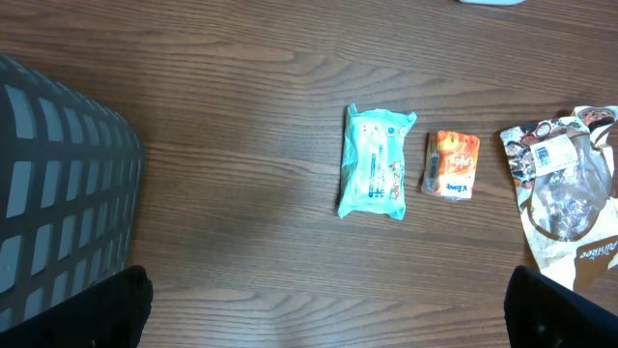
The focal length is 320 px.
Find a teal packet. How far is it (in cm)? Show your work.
Position in the image: (379, 127)
Edge pixels: (369, 210), (382, 109)
Apparent span = √((382 - 369)² + (210 - 109)²) = 102 px
Physical span ≈ 11.6 cm
Depth = focal length · physical span / apparent span = 320 · 11.6 / 102 = 36.4 cm
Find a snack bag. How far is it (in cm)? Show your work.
Position in the image: (558, 150)
Edge pixels: (558, 118), (596, 277)
Apparent span = √((596 - 558)² + (277 - 118)²) = 163 px
Physical span ≈ 20.2 cm
Depth = focal length · physical span / apparent span = 320 · 20.2 / 163 = 39.7 cm
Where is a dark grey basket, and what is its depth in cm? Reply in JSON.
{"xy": [71, 150], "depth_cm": 17.8}
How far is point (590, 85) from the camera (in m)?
0.40
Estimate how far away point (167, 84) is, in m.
0.35
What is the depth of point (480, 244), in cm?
40.1
